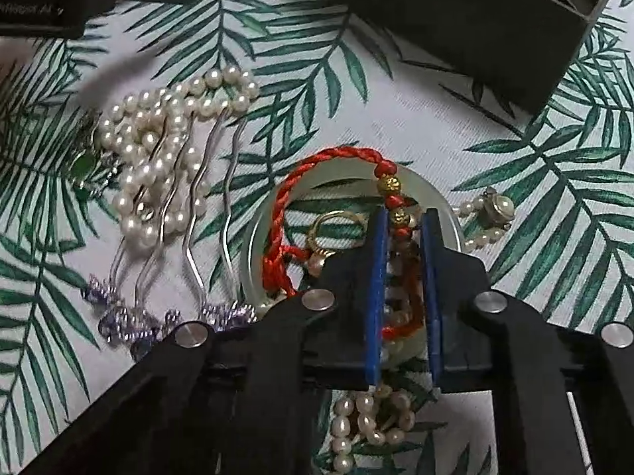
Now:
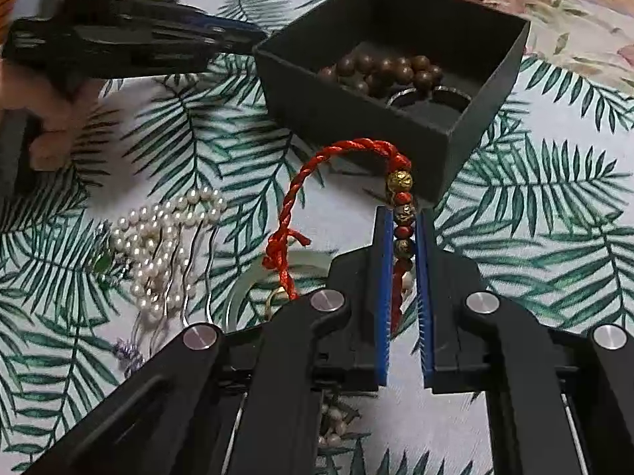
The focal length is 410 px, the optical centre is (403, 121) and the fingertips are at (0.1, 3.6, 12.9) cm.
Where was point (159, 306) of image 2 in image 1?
[153, 228]
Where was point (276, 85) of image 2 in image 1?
out of view
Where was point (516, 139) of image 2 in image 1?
[616, 57]
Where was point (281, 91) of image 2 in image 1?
out of view
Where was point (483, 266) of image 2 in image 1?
[592, 203]
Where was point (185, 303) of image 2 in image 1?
[191, 224]
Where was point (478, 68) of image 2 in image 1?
out of view
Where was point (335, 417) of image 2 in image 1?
[401, 404]
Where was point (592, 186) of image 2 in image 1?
out of view
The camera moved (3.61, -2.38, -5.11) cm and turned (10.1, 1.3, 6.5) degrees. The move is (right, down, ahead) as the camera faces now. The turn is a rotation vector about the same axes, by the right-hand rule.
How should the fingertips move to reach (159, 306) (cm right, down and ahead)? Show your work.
Match in image 1: (153, 228)
Lens distortion: too large to triangulate
Depth ≈ 15.1 cm
Right of the camera ≈ -11.4 cm
Down from the camera ≈ 8.6 cm
Offset = (right, down, depth) − fingertips = (-11.4, 8.6, 15.1) − (0.1, 3.6, 12.9) = (-11.5, 5.0, 2.2) cm
Between the fingers? no
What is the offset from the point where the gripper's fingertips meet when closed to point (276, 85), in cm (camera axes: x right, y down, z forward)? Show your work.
Match in image 1: out of view, so can't triangulate
Depth ≈ 23.2 cm
Right of the camera ≈ -7.5 cm
Down from the camera ≈ -2.1 cm
Offset = (right, down, depth) − fingertips = (-7.5, -2.1, 23.2) − (0.1, 3.6, 12.9) = (-7.6, -5.7, 10.3) cm
Between the fingers? no
